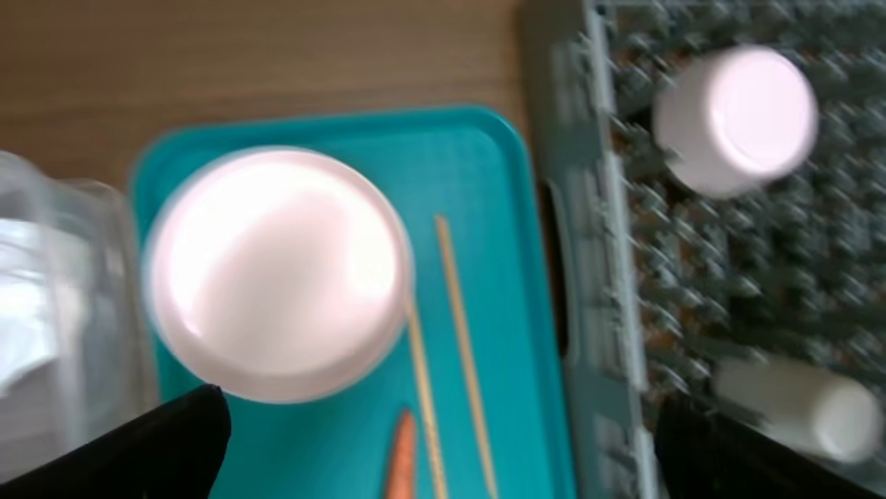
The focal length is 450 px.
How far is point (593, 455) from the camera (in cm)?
35.7
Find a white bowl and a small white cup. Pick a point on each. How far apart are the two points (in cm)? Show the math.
White bowl: pixel (278, 270), depth ≈ 34.5 cm
Small white cup: pixel (737, 110), depth ≈ 32.6 cm
Offset across the image ≈ 36.1 cm
Depth offset = 34.5 − 32.6 = 1.9 cm
Distance = √(offset across the image² + depth offset²) = √(36.1² + 1.9²) = 36.1 cm
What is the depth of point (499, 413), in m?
0.382
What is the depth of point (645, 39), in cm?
40.2
